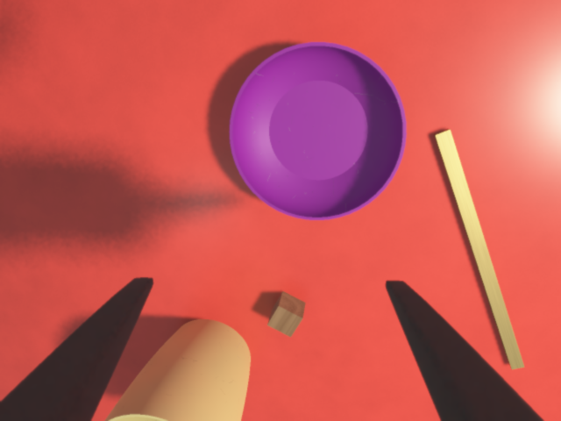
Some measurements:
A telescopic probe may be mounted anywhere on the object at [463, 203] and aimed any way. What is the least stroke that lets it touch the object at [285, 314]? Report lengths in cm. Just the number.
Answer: 12
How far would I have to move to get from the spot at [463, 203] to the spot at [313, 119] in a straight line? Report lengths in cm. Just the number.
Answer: 11
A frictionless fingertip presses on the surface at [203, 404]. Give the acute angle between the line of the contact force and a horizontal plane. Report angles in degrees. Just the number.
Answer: 1
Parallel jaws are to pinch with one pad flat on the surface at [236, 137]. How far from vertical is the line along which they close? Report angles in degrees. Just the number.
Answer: 73
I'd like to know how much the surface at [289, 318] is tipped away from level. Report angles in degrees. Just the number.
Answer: 0
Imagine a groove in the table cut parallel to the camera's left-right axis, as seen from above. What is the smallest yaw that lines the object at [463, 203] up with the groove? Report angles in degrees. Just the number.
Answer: 65
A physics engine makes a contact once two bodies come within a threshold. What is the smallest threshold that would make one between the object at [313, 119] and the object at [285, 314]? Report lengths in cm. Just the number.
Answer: 7
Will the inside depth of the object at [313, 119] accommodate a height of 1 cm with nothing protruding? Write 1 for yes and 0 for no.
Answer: 1
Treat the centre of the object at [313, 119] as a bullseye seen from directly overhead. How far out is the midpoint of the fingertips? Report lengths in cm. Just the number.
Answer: 4
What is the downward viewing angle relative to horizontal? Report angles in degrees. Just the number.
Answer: 67
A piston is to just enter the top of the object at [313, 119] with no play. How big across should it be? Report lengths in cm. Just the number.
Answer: 10
